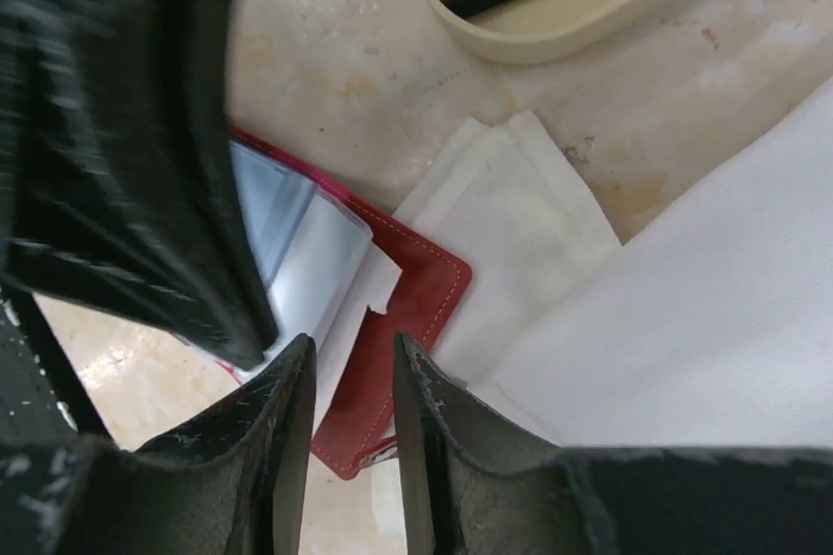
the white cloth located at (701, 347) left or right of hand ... right
